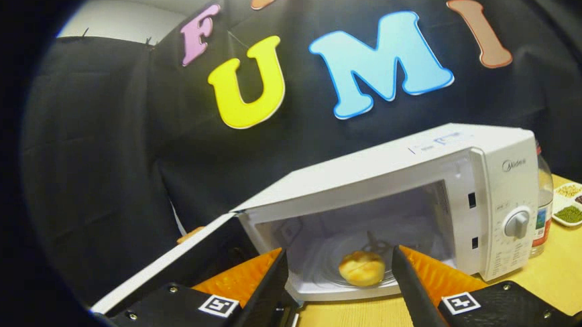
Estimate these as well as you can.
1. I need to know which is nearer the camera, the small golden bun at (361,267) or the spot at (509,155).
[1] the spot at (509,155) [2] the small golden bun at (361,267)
[1] the spot at (509,155)
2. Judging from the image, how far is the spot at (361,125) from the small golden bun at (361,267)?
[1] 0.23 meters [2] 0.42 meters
[2] 0.42 meters
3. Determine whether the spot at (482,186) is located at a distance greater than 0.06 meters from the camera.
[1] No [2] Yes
[2] Yes
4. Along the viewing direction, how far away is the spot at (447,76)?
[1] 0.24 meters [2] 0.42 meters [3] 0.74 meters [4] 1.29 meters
[2] 0.42 meters
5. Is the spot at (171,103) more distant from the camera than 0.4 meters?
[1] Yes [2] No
[1] Yes
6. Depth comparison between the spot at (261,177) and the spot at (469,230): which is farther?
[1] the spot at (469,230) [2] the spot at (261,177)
[2] the spot at (261,177)
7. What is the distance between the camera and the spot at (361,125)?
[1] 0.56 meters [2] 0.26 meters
[1] 0.56 meters
